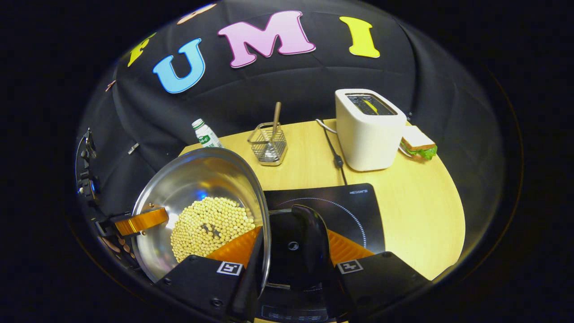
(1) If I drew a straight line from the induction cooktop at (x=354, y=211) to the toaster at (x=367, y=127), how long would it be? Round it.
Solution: 7 in.
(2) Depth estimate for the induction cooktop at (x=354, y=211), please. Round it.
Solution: 9 in.
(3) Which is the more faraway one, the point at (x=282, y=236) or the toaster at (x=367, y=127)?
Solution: The toaster at (x=367, y=127).
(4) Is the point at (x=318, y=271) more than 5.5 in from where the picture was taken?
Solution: No.
